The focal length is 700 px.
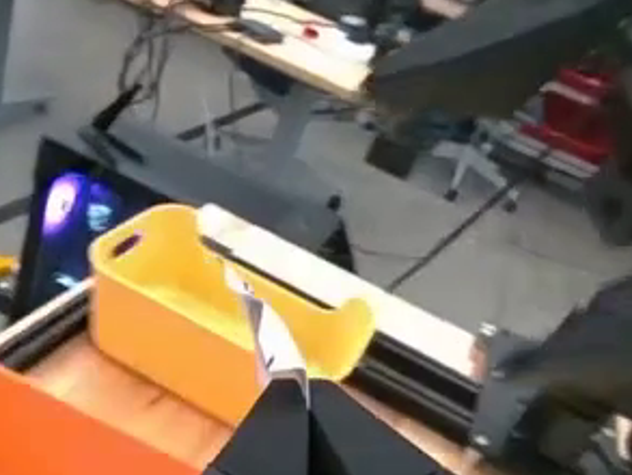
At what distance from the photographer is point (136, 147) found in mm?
1254

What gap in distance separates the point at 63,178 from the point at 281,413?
3.934 feet

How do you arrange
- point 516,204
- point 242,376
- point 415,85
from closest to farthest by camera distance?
1. point 415,85
2. point 242,376
3. point 516,204

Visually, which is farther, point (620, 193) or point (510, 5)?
point (620, 193)

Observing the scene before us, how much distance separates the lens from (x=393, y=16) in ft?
7.656

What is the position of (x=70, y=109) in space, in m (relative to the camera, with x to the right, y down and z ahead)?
(-1.051, -0.546, 2.929)

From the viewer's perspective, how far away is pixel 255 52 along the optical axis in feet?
5.778

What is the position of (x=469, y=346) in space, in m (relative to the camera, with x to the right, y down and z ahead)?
(0.149, 0.109, 0.705)

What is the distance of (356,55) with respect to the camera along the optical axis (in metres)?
2.049

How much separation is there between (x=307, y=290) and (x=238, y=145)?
2.357m

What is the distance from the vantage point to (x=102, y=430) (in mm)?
346

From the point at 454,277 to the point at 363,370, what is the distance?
8.055ft

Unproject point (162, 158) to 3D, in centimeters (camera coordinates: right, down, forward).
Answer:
(-28.1, -14.2, 126.2)

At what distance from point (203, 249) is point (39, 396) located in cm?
26.4

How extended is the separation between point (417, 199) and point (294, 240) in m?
2.483

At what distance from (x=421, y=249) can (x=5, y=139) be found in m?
1.763

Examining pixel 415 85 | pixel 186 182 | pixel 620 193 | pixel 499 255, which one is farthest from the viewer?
pixel 499 255

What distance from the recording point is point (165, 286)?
59.0cm

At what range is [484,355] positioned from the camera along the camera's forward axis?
2.281ft

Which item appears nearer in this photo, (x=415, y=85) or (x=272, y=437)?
(x=272, y=437)

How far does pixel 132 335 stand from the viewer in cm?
48.0

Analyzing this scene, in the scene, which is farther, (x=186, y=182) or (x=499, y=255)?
(x=499, y=255)

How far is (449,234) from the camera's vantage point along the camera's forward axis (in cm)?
334.6
